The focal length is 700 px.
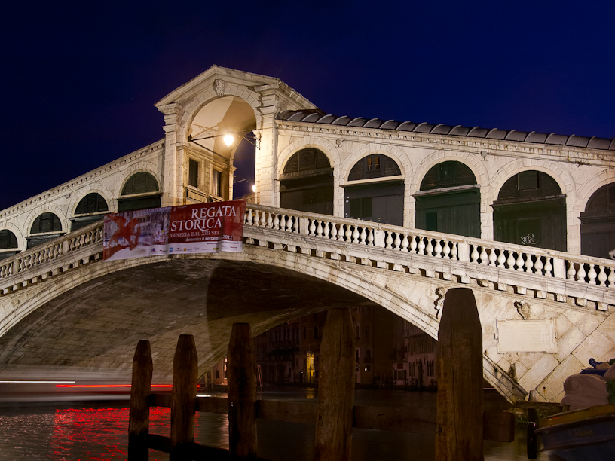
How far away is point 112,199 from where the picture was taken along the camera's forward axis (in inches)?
955

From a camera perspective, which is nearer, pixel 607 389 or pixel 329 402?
pixel 329 402

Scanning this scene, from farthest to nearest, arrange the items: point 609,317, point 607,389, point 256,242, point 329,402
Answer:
point 256,242
point 609,317
point 607,389
point 329,402

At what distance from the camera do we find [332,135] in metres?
20.9

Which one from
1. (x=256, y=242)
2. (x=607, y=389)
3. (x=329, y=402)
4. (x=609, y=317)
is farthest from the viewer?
(x=256, y=242)

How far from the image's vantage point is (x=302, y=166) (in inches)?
838

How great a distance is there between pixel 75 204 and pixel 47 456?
17049mm

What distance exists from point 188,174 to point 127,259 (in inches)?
212

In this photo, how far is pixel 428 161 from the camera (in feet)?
64.0

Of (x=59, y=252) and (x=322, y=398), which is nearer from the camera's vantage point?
(x=322, y=398)

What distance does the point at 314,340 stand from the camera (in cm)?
6048

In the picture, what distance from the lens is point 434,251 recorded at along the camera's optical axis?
1738 centimetres

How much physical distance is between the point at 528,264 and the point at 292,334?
49.9 meters

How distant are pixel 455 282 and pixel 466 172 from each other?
4511 millimetres

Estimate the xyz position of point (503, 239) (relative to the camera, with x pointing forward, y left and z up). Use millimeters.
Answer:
(18646, -5122, -232)

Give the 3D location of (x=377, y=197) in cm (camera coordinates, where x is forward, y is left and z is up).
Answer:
(2018, -200, 93)

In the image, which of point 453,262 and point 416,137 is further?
point 416,137

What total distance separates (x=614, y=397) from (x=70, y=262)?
15.9 metres

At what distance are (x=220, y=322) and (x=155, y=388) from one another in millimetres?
4290

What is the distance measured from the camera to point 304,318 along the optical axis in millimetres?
60485

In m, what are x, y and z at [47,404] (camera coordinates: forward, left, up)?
(22.17, 8.33, -5.57)

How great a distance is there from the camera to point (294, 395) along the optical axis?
3508 centimetres

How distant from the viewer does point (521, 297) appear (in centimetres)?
1500
